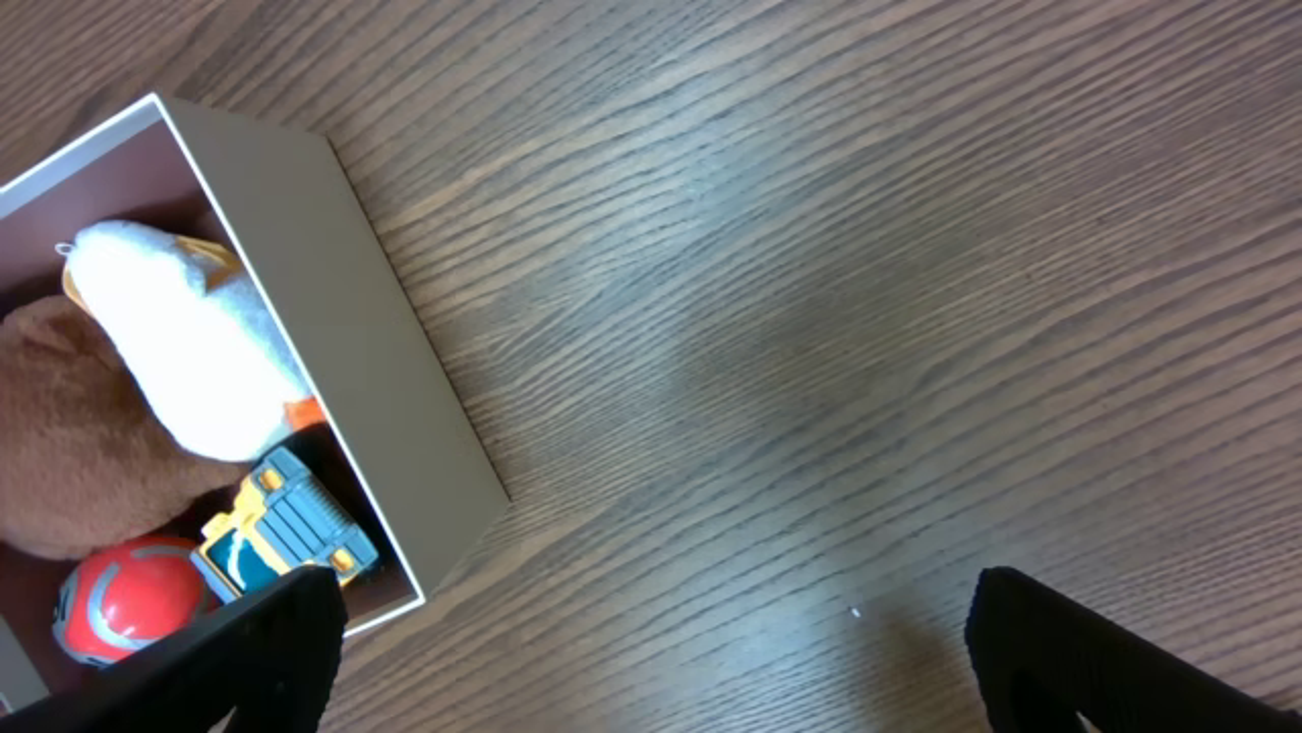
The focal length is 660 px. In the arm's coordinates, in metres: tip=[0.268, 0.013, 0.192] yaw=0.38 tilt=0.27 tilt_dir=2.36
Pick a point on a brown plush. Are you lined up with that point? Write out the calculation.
Brown plush: pixel (102, 477)
Going straight down, the gripper lands at: (698, 362)
Error right in the picture ≈ -0.242 m
Error up in the picture ≈ -0.043 m
Picture right, in the arm's axes = (cos(yaw), sin(yaw)) = (cos(0.38), sin(0.38)) = (0.929, 0.371)
Picture up, in the arm's axes = (-sin(yaw), cos(yaw)) = (-0.371, 0.929)
Move = error right · picture right + error up · picture up = -0.242 · (0.929, 0.371) + (-0.043) · (-0.371, 0.929) = (-0.209, -0.130) m
Target = tip + move = (0.268, 0.013) + (-0.209, -0.130) = (0.059, -0.117) m
Length of the move = √((-0.209)² + (-0.130)²) = 0.246 m
Lined up (within 0.02 m)? 0.246 ≥ 0.02, so no
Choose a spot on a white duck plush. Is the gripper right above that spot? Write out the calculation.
White duck plush: pixel (159, 284)
Going straight down, the gripper lands at: (698, 362)
Error right in the picture ≈ -0.201 m
Error up in the picture ≈ 0.037 m
Picture right, in the arm's axes = (cos(yaw), sin(yaw)) = (cos(0.38), sin(0.38)) = (0.929, 0.371)
Picture up, in the arm's axes = (-sin(yaw), cos(yaw)) = (-0.371, 0.929)
Move = error right · picture right + error up · picture up = -0.201 · (0.929, 0.371) + 0.037 · (-0.371, 0.929) = (-0.200, -0.040) m
Target = tip + move = (0.268, 0.013) + (-0.200, -0.040) = (0.068, -0.027) m
Length of the move = √((-0.200)² + (-0.040)²) = 0.204 m
Lined up (within 0.02 m)? 0.204 ≥ 0.02, so no
